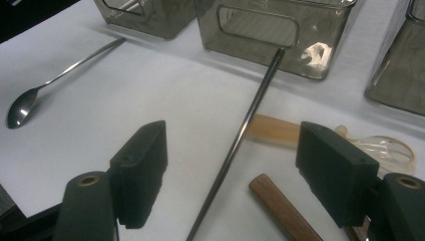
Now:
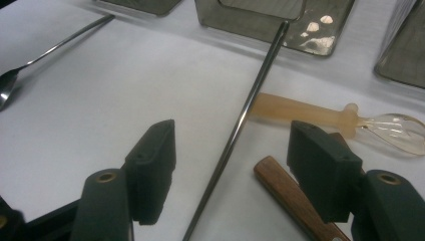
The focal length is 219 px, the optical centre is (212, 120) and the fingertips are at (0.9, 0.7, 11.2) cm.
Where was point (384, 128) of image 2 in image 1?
[371, 149]
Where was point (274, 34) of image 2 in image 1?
[271, 59]
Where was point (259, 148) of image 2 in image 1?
[254, 165]
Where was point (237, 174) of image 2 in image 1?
[233, 189]
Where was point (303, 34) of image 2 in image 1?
[298, 59]
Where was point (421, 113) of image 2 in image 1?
[408, 136]
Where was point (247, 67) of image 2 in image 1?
[245, 89]
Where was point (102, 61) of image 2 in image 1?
[113, 81]
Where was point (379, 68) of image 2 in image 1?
[369, 92]
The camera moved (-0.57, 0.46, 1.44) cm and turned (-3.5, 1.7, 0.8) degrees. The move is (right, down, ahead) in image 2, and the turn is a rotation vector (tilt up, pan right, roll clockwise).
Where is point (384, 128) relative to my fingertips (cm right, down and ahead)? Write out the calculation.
Same point in image 1: (371, 149)
Lens distortion: small
Corrected for the turn = (371, 149) rotated by (3.5, -1.7, -0.8) degrees = (361, 133)
Parallax in x = 361 - 384 = -23 px
Pixels from centre = 361 - 212 = 149 px
Depth = (focal length * move right - pixels from centre * move ahead) / parallax = (219 * (-0.57) - 149 * 1.44) / (-23) = (-124.83 - 214.56) / (-23) = -339.39 / (-23) = 14.8 cm
Right of the camera ≈ 11.8 cm
Down from the camera ≈ 0.5 cm
From the fingertips = (right, down, depth) - fingertips = (11.8, 0.5, 14.8) - (0.9, 0.7, 11.2) = (10.9, -0.2, 3.6) cm
Would closing now pinch that exact spot? no
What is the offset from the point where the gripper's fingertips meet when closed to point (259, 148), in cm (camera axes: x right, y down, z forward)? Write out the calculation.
Same point in image 1: (254, 165)
Lens distortion: small, but the shift is too small to rely on once the turn is undone
Depth ≈ 16.4 cm
Right of the camera = (x - centre x) * depth / focal length = (259 - 212) * 16.4 / 219 = 3.5 cm
Down from the camera = (y - centre y) * depth / focal length = (148 - 120) * 16.4 / 219 = 2.1 cm
From the fingertips = (right, down, depth) - fingertips = (3.5, 2.1, 16.4) - (0.9, 0.7, 11.2) = (2.6, 1.4, 5.2) cm
Would closing now pinch that exact spot? no
